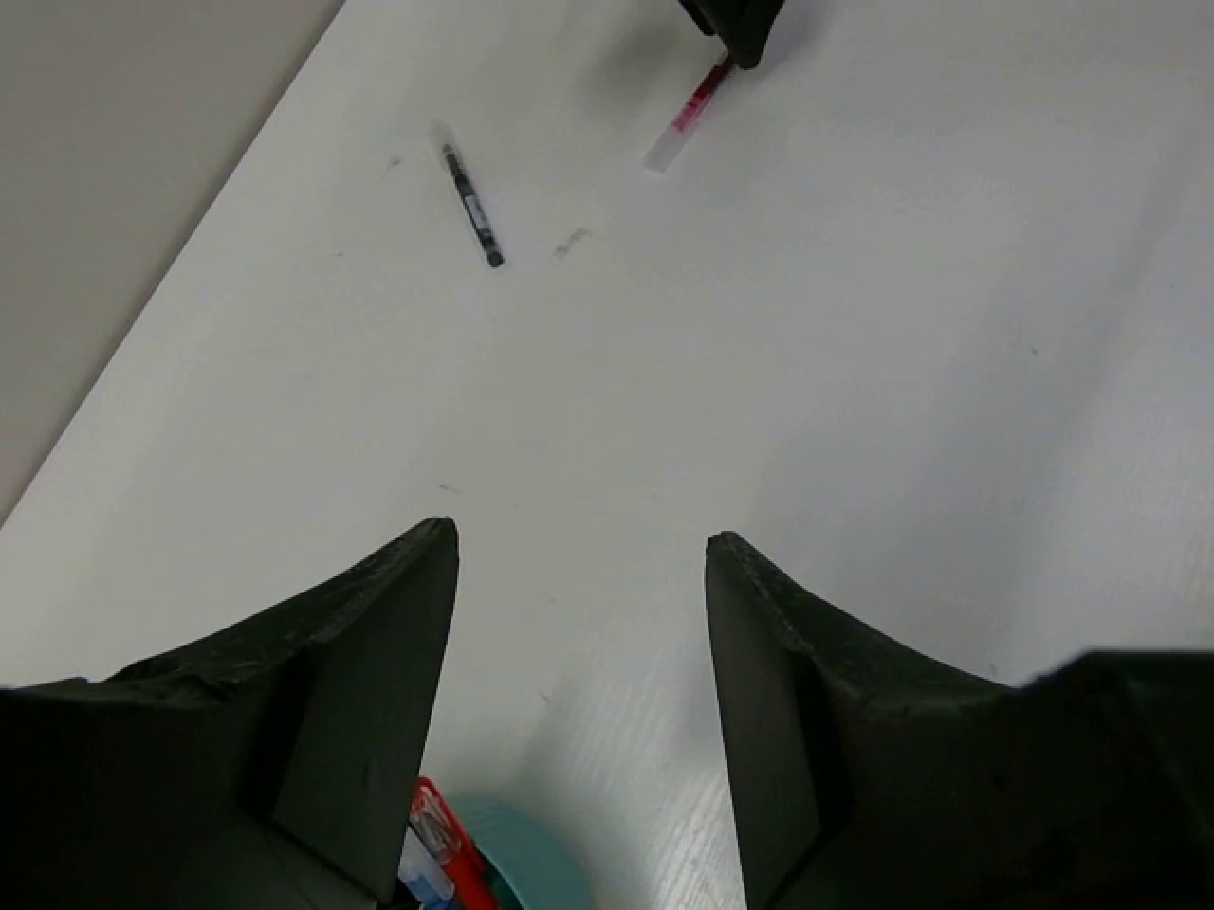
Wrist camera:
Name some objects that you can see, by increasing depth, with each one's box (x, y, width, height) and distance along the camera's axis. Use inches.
- red pen: [410, 777, 87, 133], 10.4 in
- black pen: [431, 119, 74, 148], 21.3 in

